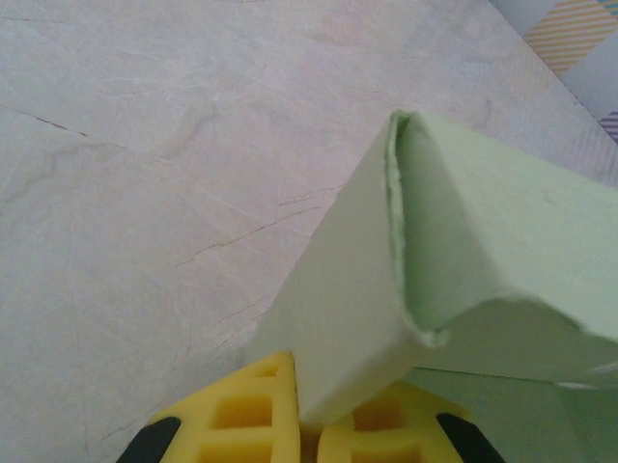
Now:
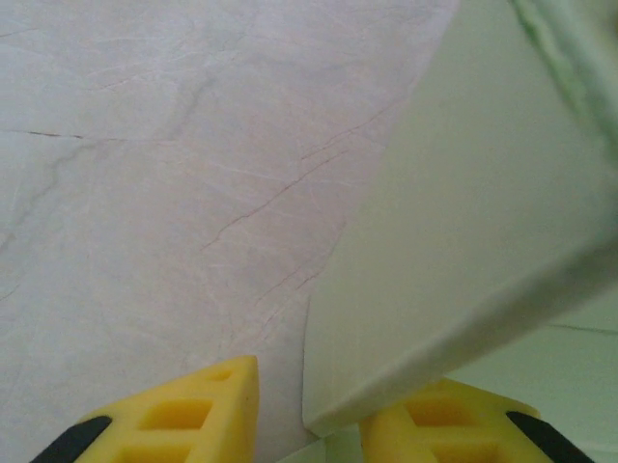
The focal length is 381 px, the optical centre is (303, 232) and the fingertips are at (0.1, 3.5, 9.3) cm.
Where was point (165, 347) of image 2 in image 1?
[126, 349]
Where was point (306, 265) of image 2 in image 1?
[264, 300]
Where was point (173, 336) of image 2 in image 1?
[135, 339]
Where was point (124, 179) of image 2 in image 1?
[118, 185]
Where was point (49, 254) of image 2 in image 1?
[33, 238]
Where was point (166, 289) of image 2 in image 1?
[137, 295]
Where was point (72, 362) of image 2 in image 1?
[34, 346]
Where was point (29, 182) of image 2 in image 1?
[26, 165]
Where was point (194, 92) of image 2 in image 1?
[198, 121]
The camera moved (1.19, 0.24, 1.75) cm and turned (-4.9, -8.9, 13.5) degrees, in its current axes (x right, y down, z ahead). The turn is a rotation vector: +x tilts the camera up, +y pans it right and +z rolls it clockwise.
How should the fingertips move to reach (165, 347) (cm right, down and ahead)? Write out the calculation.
Same point in image 1: (126, 349)
Lens distortion: small
Without the rotation = (126, 349) rotated by (4.9, 8.9, -13.5) degrees = (222, 338)
Shift in x = 222 - 165 = 57 px
Pixels from centre = 222 - 303 = -81 px
Depth = (focal length * move right - pixels from centre * move ahead) / shift = (381 * 1.19 - (-81) * 1.75) / 57 = (453.39 - (-141.75)) / 57 = 595.14 / 57 = 10.4 cm
Right of the camera = (x - centre x) * depth / focal length = (165 - 303) * 10.4 / 381 = -3.8 cm
Down from the camera = (y - centre y) * depth / focal length = (347 - 232) * 10.4 / 381 = 3.1 cm
From the fingertips = (right, down, depth) - fingertips = (-3.8, 3.1, 10.4) - (0.1, 3.5, 9.3) = (-3.9, -0.4, 1.1) cm
Is that point where the fingertips would close? maybe
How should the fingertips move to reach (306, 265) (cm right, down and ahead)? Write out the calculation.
Same point in image 1: (264, 300)
Lens distortion: small
Without the rotation = (264, 300) rotated by (4.9, 8.9, -13.5) degrees = (336, 267)
Shift in x = 336 - 306 = 30 px
Pixels from centre = 336 - 303 = 33 px
Depth = (focal length * move right - pixels from centre * move ahead) / shift = (381 * 1.19 - 33 * 1.75) / 30 = (453.39 - 57.75) / 30 = 395.64 / 30 = 13.2 cm
Right of the camera = (x - centre x) * depth / focal length = (306 - 303) * 13.2 / 381 = 0.1 cm
Down from the camera = (y - centre y) * depth / focal length = (265 - 232) * 13.2 / 381 = 1.1 cm
From the fingertips = (right, down, depth) - fingertips = (0.1, 1.1, 13.2) - (0.1, 3.5, 9.3) = (0.0, -2.4, 3.9) cm
Is that point where the fingertips would close? no
